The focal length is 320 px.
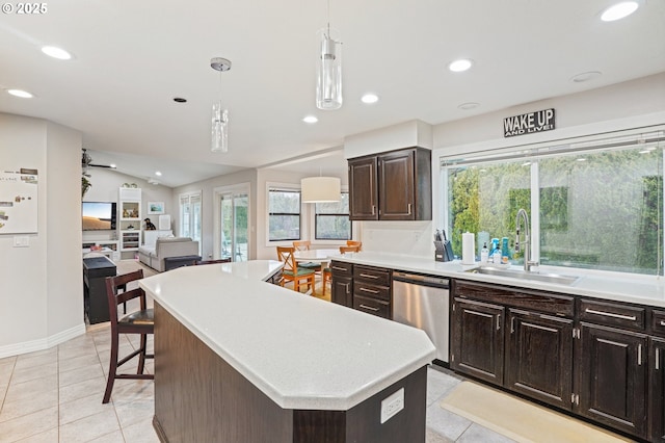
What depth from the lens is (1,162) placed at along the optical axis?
3.21 m

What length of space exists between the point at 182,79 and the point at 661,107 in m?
3.58

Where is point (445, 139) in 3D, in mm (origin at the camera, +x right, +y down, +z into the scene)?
(1268, -918, 3576)

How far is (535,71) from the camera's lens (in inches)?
90.8

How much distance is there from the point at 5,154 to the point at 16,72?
1.43 meters

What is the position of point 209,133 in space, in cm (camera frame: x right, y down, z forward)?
(-158, -113, 408)

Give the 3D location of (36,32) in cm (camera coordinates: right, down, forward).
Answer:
(-169, -108, 181)

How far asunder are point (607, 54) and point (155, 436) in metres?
3.81

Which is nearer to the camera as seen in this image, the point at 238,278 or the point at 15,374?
the point at 238,278

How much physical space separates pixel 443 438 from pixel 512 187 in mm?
2345

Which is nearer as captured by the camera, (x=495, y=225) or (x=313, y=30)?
(x=313, y=30)

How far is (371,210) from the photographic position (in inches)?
149

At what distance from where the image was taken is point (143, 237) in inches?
436

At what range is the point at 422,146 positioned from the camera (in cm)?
351

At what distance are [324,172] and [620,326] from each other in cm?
628

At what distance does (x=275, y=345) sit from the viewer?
112cm

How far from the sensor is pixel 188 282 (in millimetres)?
2207

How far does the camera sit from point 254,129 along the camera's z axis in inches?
153

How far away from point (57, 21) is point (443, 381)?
144 inches

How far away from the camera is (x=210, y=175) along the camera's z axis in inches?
346

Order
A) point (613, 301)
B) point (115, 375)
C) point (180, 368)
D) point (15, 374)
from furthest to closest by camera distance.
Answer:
point (15, 374)
point (115, 375)
point (613, 301)
point (180, 368)

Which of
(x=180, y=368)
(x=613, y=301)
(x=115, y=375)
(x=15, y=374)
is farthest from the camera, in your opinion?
(x=15, y=374)

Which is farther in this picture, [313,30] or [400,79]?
[400,79]
